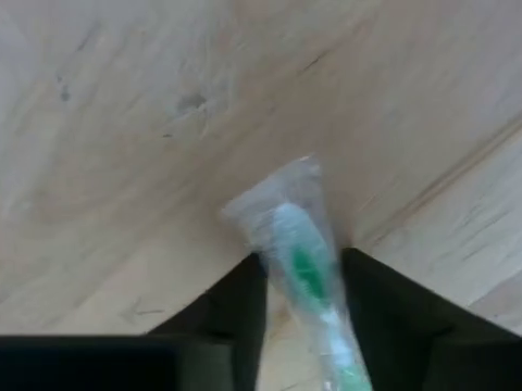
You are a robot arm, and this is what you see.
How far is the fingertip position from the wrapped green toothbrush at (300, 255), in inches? 0.5 inches
